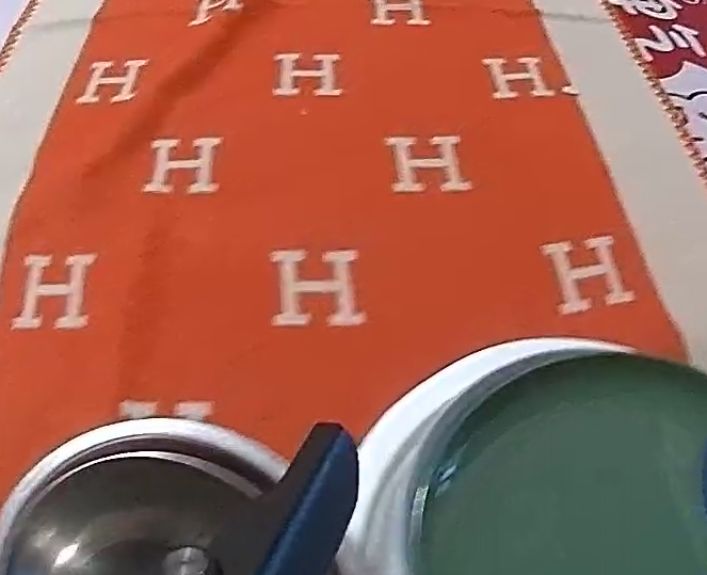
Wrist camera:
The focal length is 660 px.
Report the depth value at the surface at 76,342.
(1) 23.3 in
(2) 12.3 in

(2) 12.3 in

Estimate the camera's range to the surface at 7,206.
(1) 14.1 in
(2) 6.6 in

(1) 14.1 in

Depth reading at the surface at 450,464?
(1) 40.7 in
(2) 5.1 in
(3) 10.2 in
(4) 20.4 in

(3) 10.2 in

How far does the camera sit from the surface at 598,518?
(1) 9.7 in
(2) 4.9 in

(1) 9.7 in

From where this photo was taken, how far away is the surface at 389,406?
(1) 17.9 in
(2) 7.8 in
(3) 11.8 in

(3) 11.8 in

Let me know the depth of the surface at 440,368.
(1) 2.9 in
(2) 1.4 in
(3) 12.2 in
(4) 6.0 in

(3) 12.2 in

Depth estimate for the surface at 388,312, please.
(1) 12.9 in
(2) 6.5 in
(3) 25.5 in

(1) 12.9 in

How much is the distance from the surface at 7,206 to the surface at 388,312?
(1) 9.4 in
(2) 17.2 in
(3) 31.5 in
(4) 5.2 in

(1) 9.4 in

